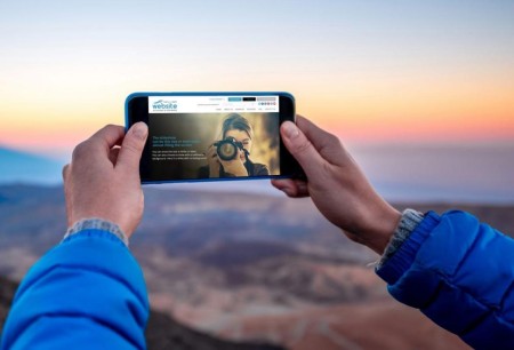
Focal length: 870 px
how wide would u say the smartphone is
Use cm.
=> 8.1
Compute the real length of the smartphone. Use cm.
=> 14.5
